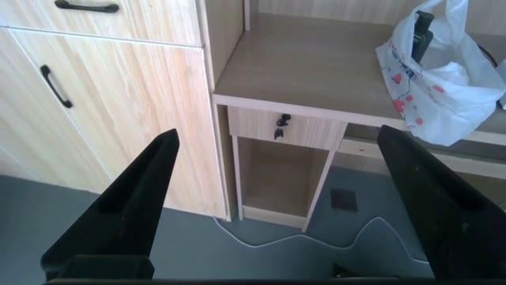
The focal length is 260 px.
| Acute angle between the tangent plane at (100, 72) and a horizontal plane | 86 deg |
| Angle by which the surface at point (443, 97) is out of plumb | 2 deg |
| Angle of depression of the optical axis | 51 deg |
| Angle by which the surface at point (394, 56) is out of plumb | 5 deg |
